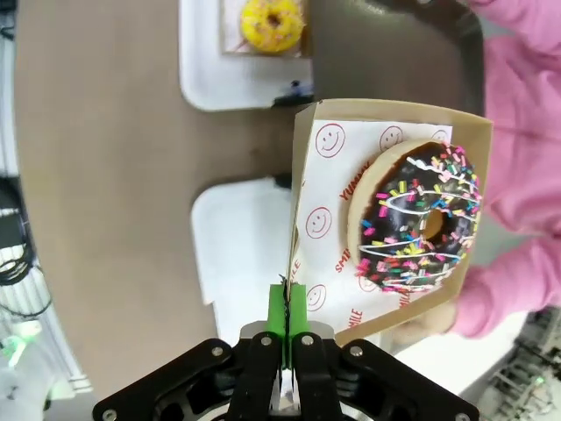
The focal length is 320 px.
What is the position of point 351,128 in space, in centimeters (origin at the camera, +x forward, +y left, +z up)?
(15.4, -3.6, 4.5)

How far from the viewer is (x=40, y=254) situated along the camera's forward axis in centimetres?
37.7

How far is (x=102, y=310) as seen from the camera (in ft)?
1.444

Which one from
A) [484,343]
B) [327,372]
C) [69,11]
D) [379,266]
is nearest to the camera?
[327,372]

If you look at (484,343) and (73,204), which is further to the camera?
(484,343)

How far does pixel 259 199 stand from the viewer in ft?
1.599

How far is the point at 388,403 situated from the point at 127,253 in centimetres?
44.2

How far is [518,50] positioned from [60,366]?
46.01 inches

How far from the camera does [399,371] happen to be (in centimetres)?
8.6

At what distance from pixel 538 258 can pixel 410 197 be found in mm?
475

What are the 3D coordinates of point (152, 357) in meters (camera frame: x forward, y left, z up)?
(0.499, 0.230, -0.249)

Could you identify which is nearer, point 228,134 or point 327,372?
point 327,372

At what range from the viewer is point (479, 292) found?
37.6cm

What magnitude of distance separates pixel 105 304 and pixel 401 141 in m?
0.477

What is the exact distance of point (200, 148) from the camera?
1.442 ft

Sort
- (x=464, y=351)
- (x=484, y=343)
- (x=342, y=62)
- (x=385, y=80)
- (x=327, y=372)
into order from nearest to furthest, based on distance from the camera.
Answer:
(x=327, y=372)
(x=342, y=62)
(x=385, y=80)
(x=464, y=351)
(x=484, y=343)

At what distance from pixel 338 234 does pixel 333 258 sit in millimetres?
14

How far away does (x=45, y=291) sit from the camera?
1.696 feet

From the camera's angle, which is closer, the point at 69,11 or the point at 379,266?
the point at 379,266

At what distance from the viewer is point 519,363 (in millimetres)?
4430

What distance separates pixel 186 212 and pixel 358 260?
346 mm

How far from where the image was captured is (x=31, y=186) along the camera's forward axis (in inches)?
13.70

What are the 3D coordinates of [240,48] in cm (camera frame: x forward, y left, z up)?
(40.9, 5.8, 24.3)
